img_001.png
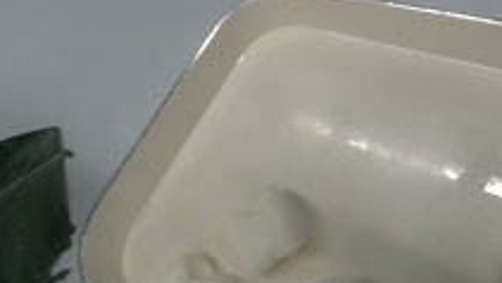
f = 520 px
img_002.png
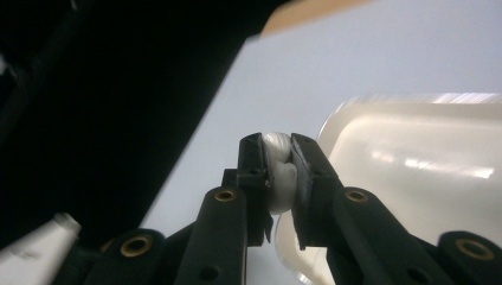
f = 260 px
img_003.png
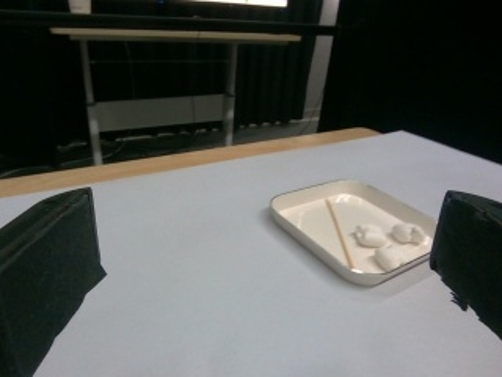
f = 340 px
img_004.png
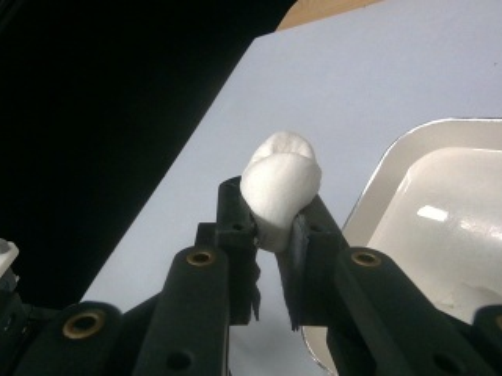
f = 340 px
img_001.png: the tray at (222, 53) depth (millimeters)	234
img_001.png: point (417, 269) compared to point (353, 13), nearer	point (417, 269)
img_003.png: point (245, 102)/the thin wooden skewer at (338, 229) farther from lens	point (245, 102)
